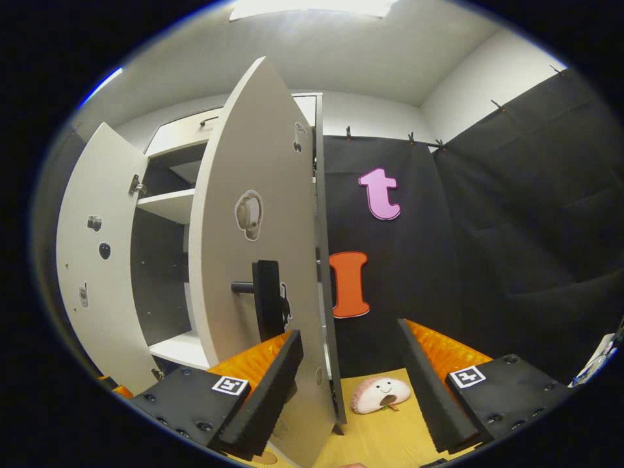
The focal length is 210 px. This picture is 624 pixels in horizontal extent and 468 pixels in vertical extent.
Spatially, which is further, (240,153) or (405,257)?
(405,257)

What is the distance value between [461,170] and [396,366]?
1.117m

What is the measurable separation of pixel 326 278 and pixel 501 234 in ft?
2.486

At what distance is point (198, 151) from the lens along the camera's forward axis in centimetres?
47.8

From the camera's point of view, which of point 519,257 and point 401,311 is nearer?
point 519,257

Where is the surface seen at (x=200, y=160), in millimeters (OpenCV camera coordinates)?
(-346, -249, 532)

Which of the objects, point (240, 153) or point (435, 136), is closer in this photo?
point (240, 153)

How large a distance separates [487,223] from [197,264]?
0.954 meters

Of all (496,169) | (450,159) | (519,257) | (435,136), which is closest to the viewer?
(519,257)

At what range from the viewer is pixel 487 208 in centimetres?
63.8

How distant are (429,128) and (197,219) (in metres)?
2.218

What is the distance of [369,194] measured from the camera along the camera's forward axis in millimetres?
877

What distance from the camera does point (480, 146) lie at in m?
0.653

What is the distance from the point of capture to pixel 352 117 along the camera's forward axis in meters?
1.592

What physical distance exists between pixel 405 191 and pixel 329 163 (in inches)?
15.30

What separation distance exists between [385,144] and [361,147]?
142 millimetres

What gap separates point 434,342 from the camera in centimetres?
9.3

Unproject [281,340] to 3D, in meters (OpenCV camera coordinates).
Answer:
(-0.024, 0.085, 0.129)

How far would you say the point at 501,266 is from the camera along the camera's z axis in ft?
1.798

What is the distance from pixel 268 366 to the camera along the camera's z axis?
0.303 ft

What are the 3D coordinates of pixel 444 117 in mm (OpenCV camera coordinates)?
(1178, -1264, 1348)

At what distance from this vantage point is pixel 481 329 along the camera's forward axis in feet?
1.861

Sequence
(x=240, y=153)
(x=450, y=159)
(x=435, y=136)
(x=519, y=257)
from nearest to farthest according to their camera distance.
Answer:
(x=240, y=153) < (x=519, y=257) < (x=450, y=159) < (x=435, y=136)
